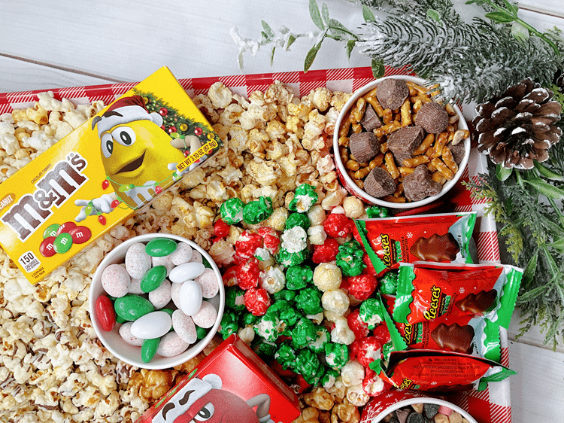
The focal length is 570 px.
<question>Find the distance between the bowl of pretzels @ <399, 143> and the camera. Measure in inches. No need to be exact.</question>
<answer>15 in.</answer>
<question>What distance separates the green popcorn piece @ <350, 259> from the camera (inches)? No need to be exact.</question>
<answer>16 in.</answer>
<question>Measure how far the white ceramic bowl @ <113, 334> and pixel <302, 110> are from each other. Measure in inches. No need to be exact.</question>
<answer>8 in.</answer>
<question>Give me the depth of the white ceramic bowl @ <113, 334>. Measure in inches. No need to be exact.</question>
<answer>15 in.</answer>
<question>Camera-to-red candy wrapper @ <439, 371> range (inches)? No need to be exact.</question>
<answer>15 in.</answer>
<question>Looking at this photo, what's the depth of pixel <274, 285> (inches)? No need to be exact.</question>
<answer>16 in.</answer>
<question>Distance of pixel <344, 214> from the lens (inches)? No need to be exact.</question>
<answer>17 in.</answer>
